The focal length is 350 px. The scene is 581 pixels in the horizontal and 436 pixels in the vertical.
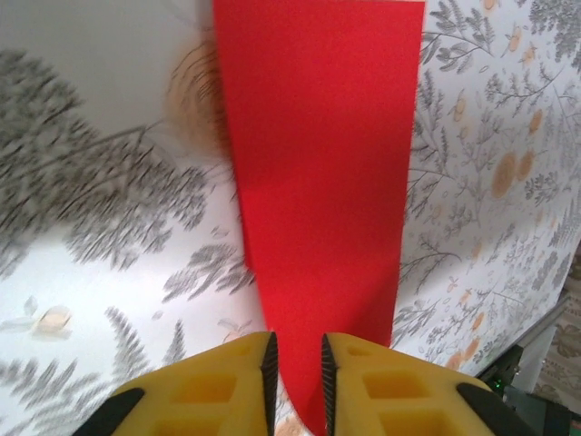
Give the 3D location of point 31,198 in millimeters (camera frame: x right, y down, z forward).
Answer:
(-74, -6, 99)

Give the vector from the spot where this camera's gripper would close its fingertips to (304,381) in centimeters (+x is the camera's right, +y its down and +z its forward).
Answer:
(0.4, 5.5, 10.0)

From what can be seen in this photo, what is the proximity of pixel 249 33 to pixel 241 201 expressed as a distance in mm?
61

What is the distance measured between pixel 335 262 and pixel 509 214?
0.235 meters

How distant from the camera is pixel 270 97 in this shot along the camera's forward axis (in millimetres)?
132

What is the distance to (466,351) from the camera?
37.6 cm

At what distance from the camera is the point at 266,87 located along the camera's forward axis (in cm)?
13.0

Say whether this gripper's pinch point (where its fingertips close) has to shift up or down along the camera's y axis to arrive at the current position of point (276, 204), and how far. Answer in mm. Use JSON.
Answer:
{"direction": "up", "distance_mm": 40}

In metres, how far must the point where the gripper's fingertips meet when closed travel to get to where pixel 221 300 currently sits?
0.067

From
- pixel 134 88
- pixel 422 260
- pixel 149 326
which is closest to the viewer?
pixel 134 88

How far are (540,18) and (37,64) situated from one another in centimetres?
30.3

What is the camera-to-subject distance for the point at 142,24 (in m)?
0.102

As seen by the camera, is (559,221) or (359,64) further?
(559,221)

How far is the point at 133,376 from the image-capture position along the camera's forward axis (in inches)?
5.42

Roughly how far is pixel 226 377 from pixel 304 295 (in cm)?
10.6

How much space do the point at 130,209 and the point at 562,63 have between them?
0.353m

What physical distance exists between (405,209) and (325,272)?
0.241ft

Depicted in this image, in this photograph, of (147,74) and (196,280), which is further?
(196,280)

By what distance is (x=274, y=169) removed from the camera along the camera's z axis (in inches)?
5.64

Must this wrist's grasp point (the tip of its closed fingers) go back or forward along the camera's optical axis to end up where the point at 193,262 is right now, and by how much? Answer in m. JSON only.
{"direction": "forward", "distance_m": 0.044}

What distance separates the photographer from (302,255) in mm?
165

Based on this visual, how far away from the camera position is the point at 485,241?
31.2 centimetres

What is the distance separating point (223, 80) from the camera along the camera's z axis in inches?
4.78

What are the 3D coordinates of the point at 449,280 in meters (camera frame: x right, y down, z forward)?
(0.129, 0.051, 0.291)

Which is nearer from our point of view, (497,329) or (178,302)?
(178,302)

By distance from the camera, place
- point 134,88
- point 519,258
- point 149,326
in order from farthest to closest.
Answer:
1. point 519,258
2. point 149,326
3. point 134,88

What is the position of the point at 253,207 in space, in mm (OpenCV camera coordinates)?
(-16, -4, 144)
